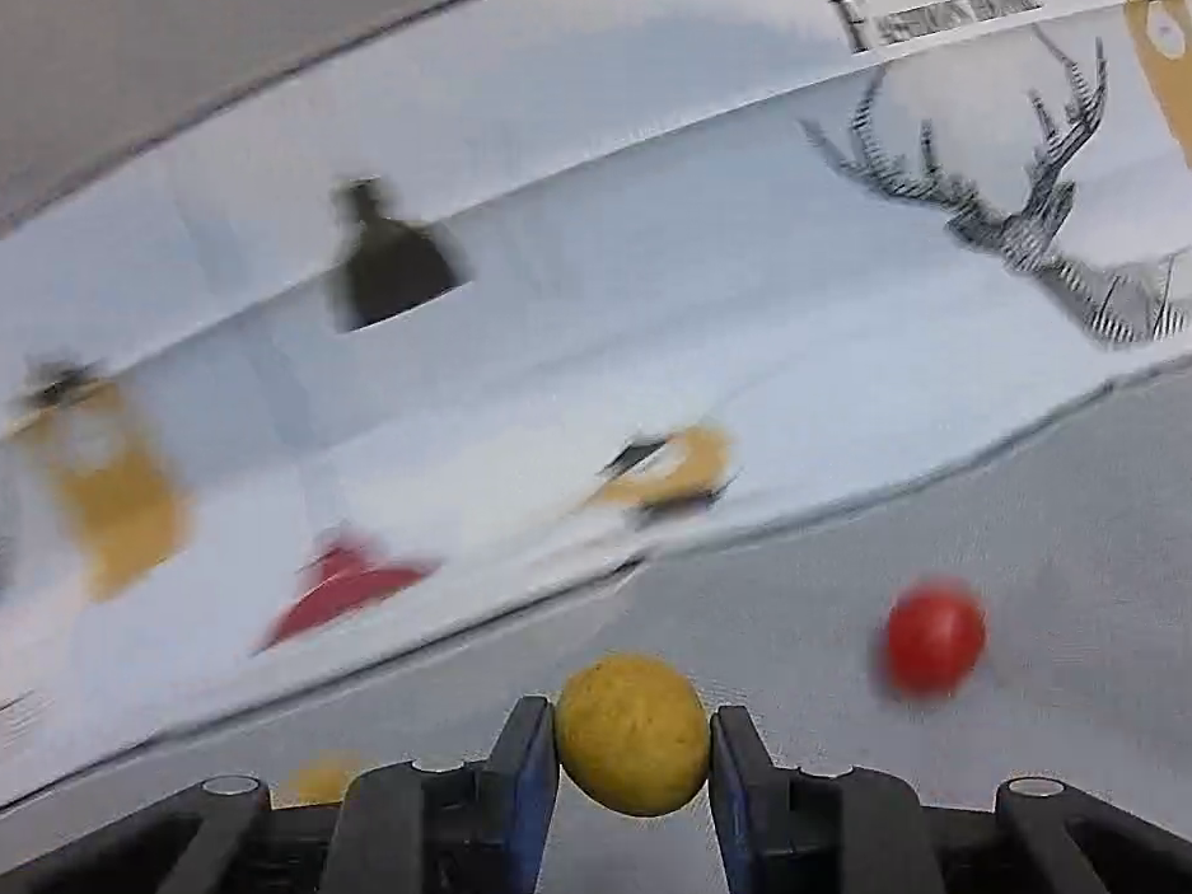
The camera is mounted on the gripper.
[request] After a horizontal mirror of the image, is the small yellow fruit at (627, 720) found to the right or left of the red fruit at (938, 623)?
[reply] Right.
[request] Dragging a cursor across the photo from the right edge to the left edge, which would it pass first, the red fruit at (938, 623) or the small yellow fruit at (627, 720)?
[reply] The red fruit.
